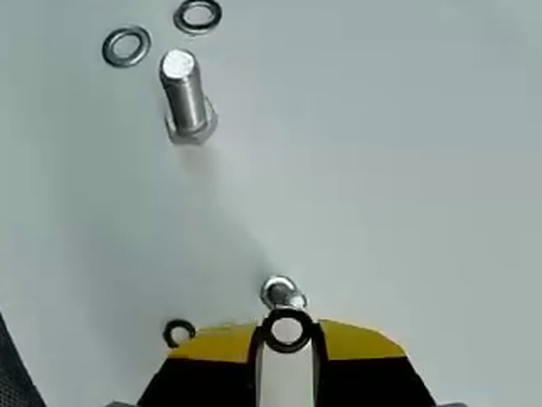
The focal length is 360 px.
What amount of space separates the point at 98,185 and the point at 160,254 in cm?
5.8

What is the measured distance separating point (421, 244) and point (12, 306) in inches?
10.57

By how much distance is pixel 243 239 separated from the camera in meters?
0.204

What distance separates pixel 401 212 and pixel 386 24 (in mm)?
152

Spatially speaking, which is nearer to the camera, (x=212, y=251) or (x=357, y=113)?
(x=212, y=251)

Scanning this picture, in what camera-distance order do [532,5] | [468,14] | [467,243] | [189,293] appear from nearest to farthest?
1. [189,293]
2. [467,243]
3. [468,14]
4. [532,5]

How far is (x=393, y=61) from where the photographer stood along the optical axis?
241mm

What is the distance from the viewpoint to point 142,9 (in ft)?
0.751

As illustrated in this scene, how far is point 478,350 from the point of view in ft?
0.672

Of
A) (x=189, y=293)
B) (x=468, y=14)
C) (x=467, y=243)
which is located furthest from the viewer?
(x=468, y=14)

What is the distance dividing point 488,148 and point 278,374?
0.220 m

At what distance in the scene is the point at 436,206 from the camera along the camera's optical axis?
0.222m

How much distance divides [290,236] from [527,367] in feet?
0.730

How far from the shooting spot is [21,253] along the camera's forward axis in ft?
0.611

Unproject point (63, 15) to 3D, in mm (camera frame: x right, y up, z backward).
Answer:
(-170, 147, -222)

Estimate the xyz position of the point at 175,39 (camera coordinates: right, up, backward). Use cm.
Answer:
(-6.8, 11.5, -22.6)

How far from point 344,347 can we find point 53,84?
24.6 cm

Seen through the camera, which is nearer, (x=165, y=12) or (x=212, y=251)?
(x=212, y=251)

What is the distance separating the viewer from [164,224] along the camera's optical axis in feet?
0.659

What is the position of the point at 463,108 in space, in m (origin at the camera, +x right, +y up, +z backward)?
(0.150, 0.071, -0.241)

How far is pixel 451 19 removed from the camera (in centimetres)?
26.1

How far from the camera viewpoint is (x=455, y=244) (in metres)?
0.218

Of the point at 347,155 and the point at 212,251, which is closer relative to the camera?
the point at 212,251
